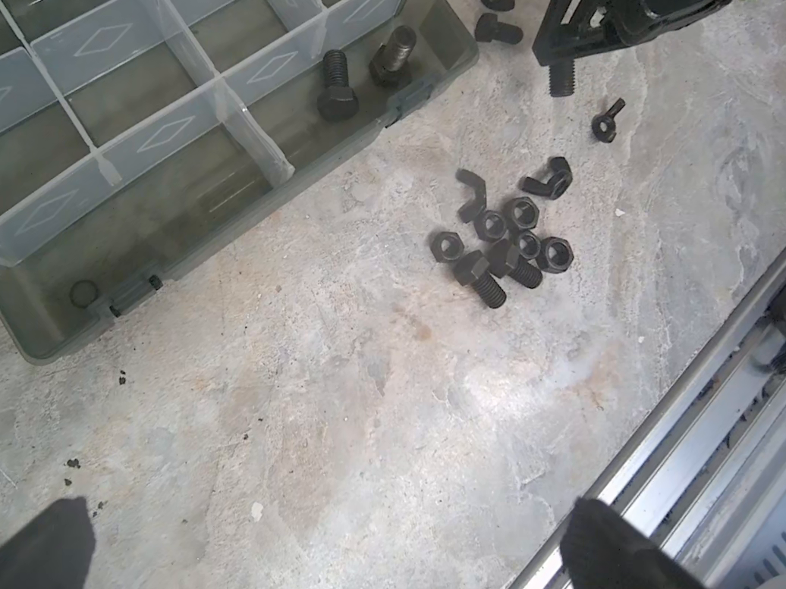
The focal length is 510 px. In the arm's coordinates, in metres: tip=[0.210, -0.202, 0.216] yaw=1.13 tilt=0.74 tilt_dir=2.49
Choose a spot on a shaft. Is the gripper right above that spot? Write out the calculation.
Shaft: at (561, 78)
Going straight down, the gripper lands at: (267, 415)
Error right in the image ~ 0.184 m
Error up in the image ~ 0.195 m
Image right, in the arm's axes = (cos(yaw), sin(yaw)) = (cos(1.13), sin(1.13)) = (0.427, 0.904)
Image up, in the arm's axes = (-sin(yaw), cos(yaw)) = (-0.904, 0.427)
Move = error right * image right + error up * image up = 0.184 * (0.427, 0.904) + 0.195 * (-0.904, 0.427) = (-0.098, 0.250) m
Goal = tip + move = (0.210, -0.202) + (-0.098, 0.250) = (0.112, 0.048) m
Length of the move = sqrt((-0.098)**2 + 0.250**2) = 0.269 m
Lined up (within 0.02 m)? 0.269 >= 0.02, so no
